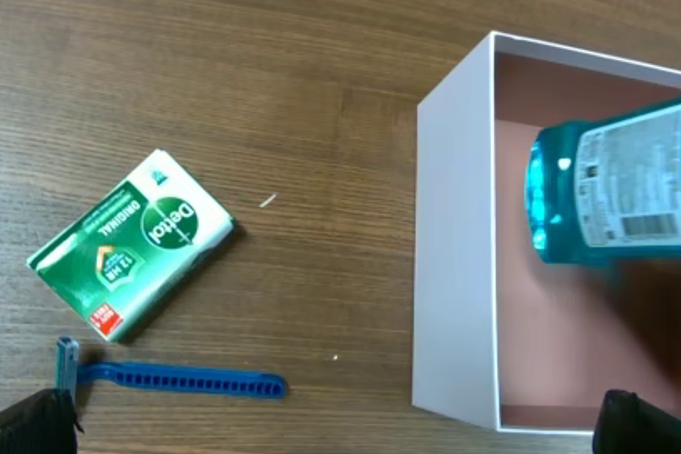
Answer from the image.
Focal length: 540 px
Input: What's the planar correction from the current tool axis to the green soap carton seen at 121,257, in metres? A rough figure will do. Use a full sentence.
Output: To line the gripper up with the green soap carton seen at 121,257 in its own frame, it should move 0.11 m to the left and 0.06 m down.
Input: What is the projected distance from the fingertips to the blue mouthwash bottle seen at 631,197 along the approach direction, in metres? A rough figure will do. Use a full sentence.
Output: The blue mouthwash bottle seen at 631,197 lies ahead of the gripper tips, along the gripper axis, by 0.14 m.
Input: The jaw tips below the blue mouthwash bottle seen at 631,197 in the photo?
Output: Yes.
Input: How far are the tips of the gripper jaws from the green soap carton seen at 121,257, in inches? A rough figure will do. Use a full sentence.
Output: The Euclidean distance from the gripper fingertips to the green soap carton seen at 121,257 is 8 in.
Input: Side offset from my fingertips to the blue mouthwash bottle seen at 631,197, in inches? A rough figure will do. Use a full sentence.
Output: With respect to the gripper tips, the lateral displacement of the blue mouthwash bottle seen at 631,197 is 5 in to the right.
